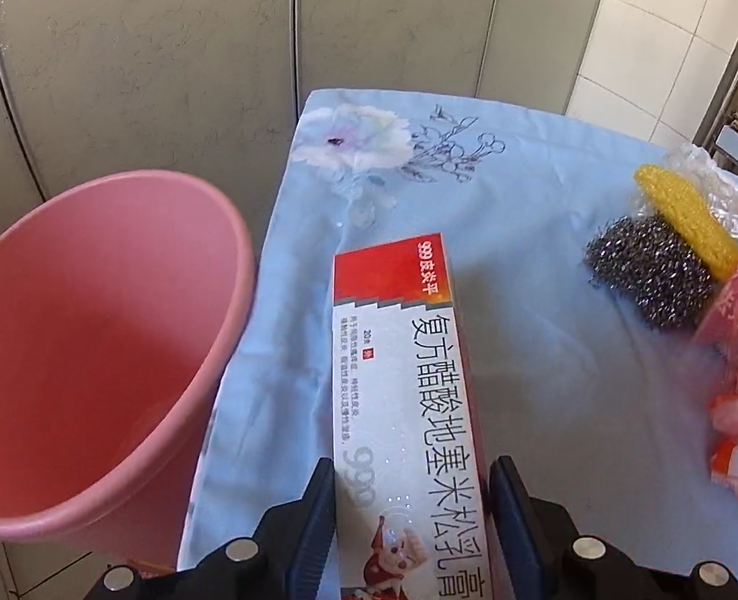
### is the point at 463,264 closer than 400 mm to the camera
yep

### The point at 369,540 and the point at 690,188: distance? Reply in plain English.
From the point at 369,540 to the point at 690,188 it is 217 mm.

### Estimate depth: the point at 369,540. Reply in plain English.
From where the picture was taken, the point at 369,540 is about 97 mm away.

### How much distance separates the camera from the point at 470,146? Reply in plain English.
The distance from the camera to the point at 470,146 is 273 mm.

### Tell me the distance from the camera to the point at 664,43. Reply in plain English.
The camera is separated from the point at 664,43 by 683 mm.

